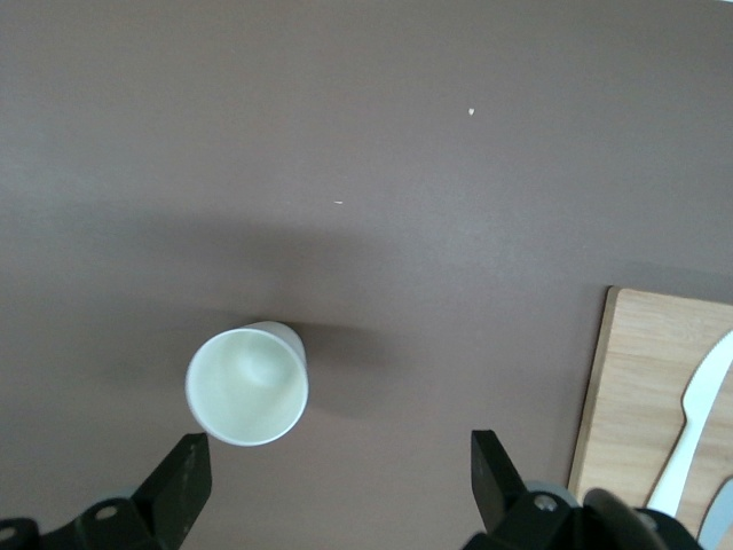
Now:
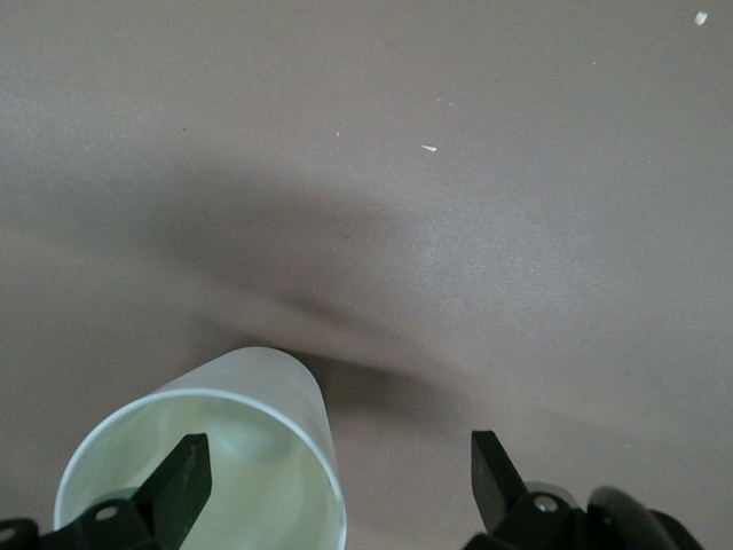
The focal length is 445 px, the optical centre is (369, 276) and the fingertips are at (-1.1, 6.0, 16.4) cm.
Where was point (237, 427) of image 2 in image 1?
[260, 366]
